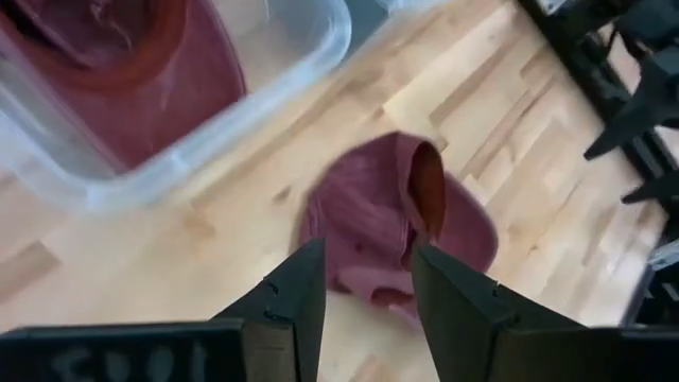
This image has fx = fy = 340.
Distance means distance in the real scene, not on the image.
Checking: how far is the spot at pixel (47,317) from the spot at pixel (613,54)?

82.0 cm

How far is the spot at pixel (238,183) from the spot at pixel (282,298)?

27.6 cm

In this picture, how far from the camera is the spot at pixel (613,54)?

57.5 cm

